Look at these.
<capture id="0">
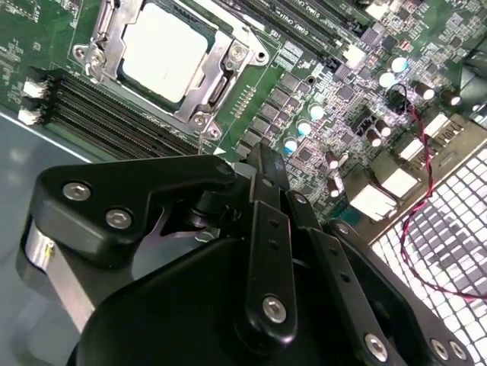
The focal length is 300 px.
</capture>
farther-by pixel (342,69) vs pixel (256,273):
8.6cm
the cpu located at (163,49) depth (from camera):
16.9cm
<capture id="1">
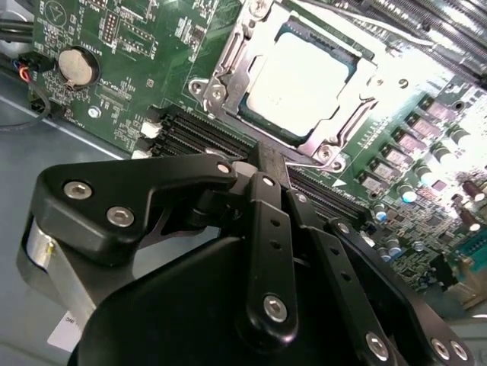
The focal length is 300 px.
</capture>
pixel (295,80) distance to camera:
15.3cm
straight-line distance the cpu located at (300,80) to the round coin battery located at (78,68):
12.4cm
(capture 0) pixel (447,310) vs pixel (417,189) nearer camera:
Pixel (447,310)
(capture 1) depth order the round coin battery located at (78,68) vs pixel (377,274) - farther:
The round coin battery located at (78,68)
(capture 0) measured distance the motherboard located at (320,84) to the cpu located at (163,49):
9.2cm
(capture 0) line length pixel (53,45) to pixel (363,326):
21.5cm
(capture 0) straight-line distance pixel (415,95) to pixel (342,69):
5.3cm
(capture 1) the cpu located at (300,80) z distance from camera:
15.2cm
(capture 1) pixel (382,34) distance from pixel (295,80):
4.5cm
